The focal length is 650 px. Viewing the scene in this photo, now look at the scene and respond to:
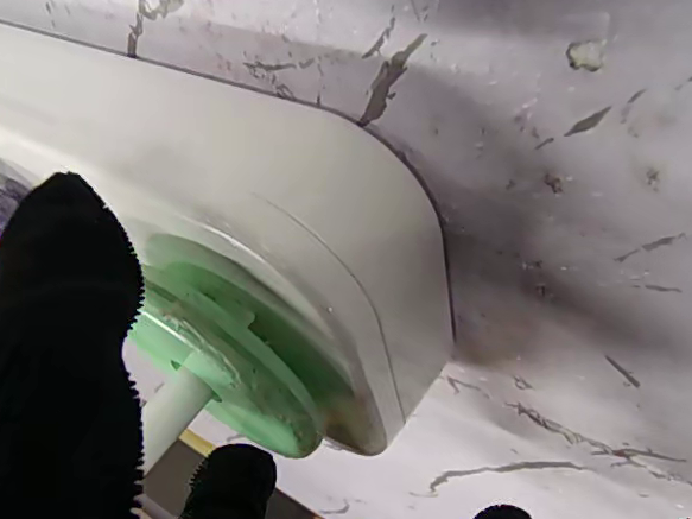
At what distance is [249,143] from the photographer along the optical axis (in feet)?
0.398

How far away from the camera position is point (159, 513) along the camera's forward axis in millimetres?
810

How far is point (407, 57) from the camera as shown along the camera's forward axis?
107mm

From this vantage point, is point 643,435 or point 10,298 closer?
point 10,298

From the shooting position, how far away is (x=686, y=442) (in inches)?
5.25

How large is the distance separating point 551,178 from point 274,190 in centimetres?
4.5

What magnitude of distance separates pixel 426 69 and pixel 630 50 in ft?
0.102

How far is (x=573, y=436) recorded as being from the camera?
6.28 inches

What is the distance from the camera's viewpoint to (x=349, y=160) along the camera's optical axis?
0.118 m

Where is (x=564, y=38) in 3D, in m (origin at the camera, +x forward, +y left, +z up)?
(0.089, -0.028, 0.028)

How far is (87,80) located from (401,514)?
10.41 inches

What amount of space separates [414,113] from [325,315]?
3.7 centimetres

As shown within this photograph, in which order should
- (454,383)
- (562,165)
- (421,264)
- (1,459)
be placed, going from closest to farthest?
1. (1,459)
2. (562,165)
3. (421,264)
4. (454,383)

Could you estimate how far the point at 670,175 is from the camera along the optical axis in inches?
3.67

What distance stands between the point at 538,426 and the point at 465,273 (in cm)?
5.5

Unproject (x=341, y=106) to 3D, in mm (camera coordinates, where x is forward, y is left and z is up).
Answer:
(124, 1, 28)

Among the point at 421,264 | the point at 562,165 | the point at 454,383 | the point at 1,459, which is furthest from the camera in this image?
the point at 454,383

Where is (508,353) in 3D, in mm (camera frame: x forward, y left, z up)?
(151, -37, -22)

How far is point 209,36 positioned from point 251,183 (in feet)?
0.127

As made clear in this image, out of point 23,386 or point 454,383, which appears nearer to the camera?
point 23,386

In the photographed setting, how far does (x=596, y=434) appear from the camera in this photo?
0.153 m

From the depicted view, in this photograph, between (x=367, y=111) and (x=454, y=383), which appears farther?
(x=454, y=383)

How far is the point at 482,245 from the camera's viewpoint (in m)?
0.129
